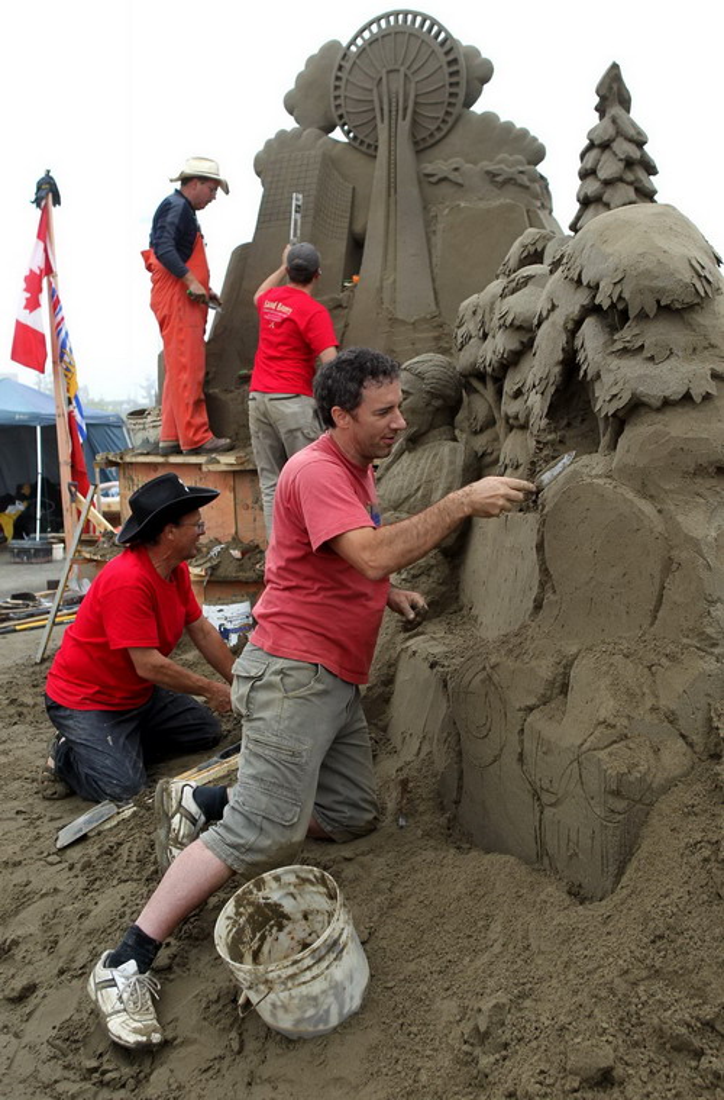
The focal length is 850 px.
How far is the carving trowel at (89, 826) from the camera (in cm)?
290.5
